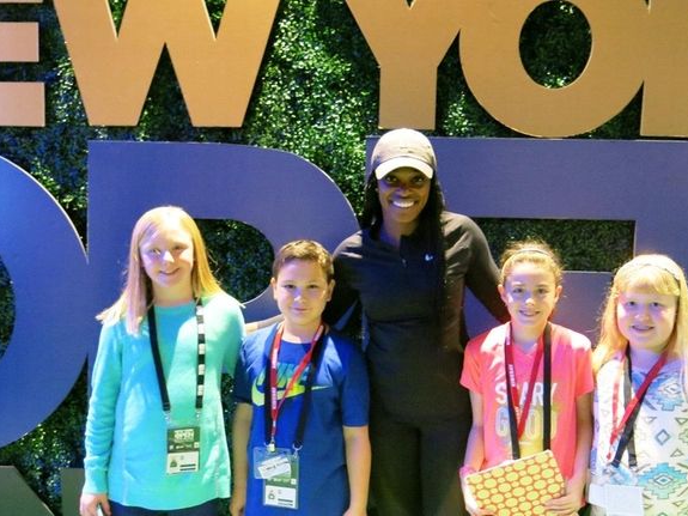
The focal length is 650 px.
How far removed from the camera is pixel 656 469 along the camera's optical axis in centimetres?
187

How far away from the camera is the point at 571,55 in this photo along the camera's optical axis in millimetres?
2757

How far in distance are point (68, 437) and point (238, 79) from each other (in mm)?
1853

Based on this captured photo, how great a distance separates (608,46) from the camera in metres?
2.65

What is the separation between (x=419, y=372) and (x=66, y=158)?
6.49 feet

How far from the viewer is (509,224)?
281cm

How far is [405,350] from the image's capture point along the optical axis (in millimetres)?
2183

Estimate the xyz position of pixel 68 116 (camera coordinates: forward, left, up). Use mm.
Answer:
(3046, 1260, 648)

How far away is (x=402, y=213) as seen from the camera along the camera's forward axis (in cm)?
220

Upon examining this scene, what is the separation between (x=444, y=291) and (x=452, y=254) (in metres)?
0.13

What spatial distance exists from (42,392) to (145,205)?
0.99 metres

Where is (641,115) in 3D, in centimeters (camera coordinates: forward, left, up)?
(267, -126, 60)

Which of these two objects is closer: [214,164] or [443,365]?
[443,365]

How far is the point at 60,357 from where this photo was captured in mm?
3024

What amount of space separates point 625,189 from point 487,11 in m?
0.96

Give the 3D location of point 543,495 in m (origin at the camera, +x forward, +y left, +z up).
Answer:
(1.98, -0.62, -0.74)

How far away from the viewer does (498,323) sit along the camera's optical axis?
106 inches

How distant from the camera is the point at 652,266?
198cm

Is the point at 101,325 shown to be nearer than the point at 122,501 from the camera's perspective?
No

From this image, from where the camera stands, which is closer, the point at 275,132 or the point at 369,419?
the point at 369,419

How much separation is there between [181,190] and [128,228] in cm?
29
